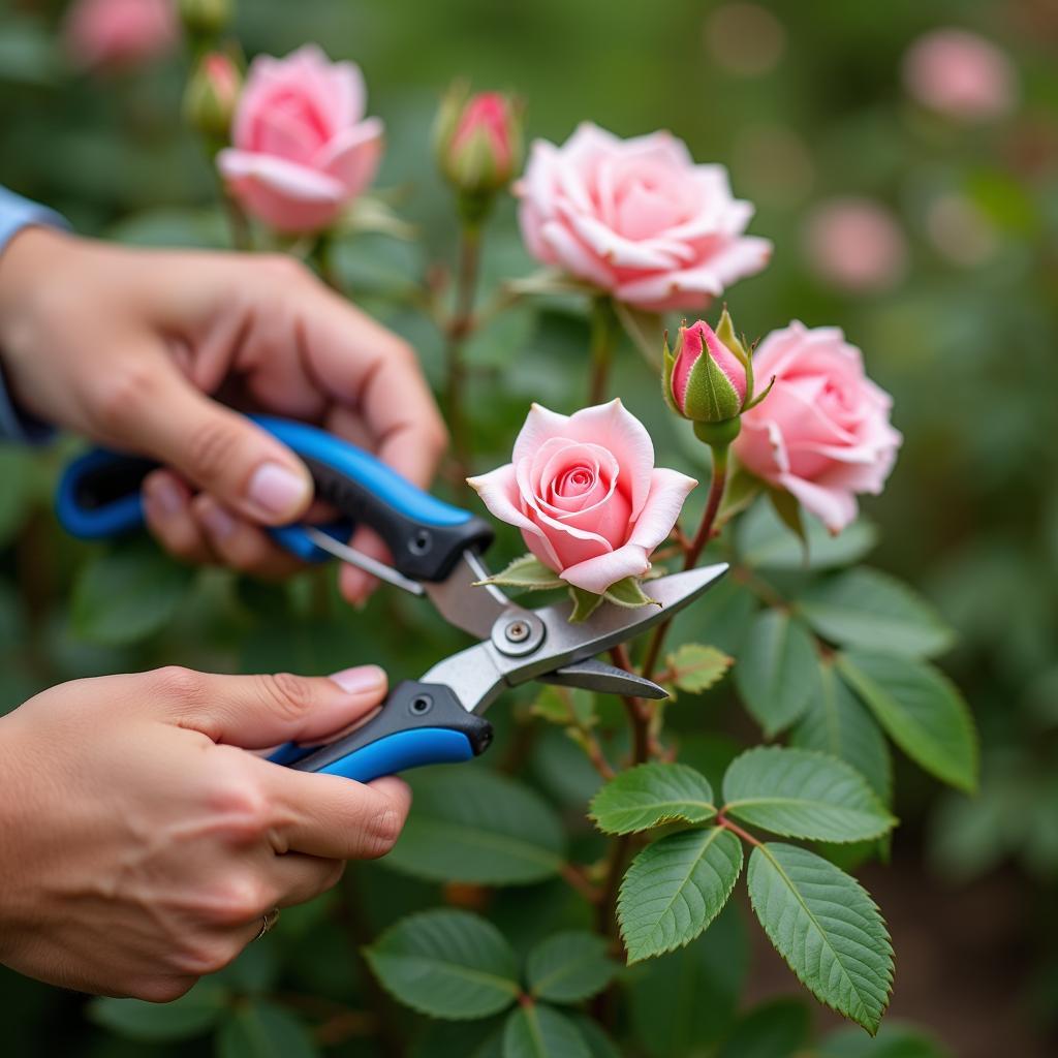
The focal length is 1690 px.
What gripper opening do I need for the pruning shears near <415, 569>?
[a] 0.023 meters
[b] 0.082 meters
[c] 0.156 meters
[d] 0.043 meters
b
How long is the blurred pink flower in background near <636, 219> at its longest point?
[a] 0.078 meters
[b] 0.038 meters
a
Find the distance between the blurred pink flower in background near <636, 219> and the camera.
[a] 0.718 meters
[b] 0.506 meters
b
